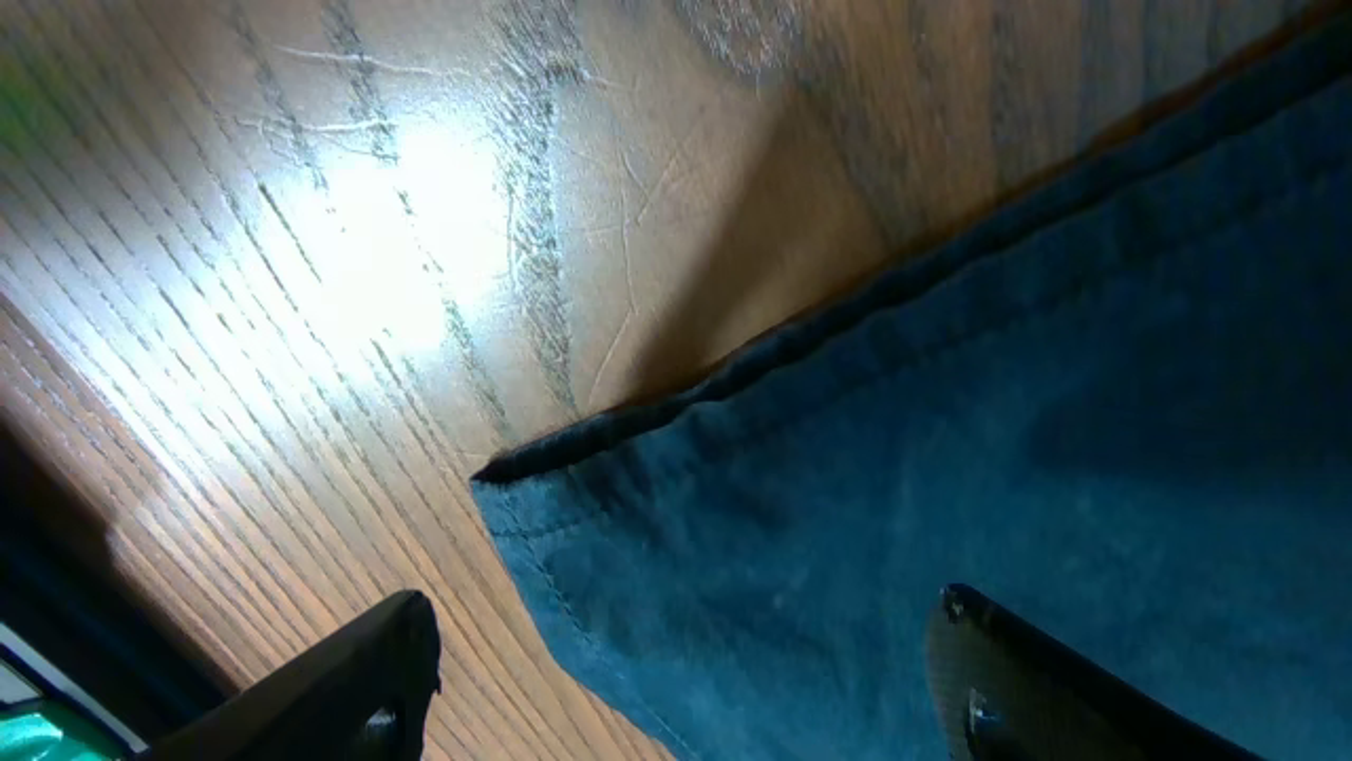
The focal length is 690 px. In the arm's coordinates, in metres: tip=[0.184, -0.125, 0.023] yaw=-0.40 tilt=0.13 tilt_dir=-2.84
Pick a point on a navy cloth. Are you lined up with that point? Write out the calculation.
Navy cloth: pixel (1044, 425)
Spot straight below the gripper: (695, 470)
Gap right in the picture ≈ 0.058 m
Gap up in the picture ≈ 0.015 m
Picture right, in the arm's axes = (cos(yaw), sin(yaw)) = (cos(-0.40), sin(-0.40)) = (0.921, -0.389)
Picture up, in the arm's axes = (-sin(yaw), cos(yaw)) = (0.389, 0.921)
Move = gap right × picture right + gap up × picture up = 0.058 × (0.921, -0.389) + 0.015 × (0.389, 0.921) = (0.059, -0.009) m
Goal = tip + move = (0.184, -0.125) + (0.059, -0.009) = (0.243, -0.134) m
Length of the move = √(0.059² + (-0.009)²) = 0.060 m
Lined up (within 0.02 m)? 0.060 ≥ 0.02, so no
